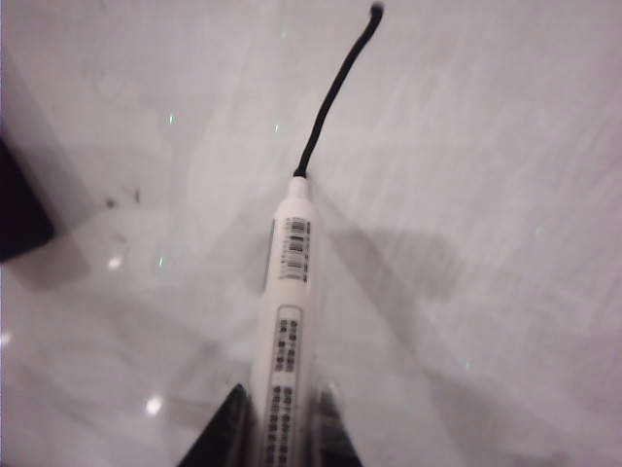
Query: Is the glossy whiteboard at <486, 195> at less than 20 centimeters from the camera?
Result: yes
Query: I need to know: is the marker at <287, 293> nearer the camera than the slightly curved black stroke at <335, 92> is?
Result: yes
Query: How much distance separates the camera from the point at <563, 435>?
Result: 17.4 centimeters
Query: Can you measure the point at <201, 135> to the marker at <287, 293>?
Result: 8.1 centimeters
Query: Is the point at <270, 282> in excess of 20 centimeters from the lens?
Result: no
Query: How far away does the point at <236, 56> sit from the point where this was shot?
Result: 15.0 centimeters
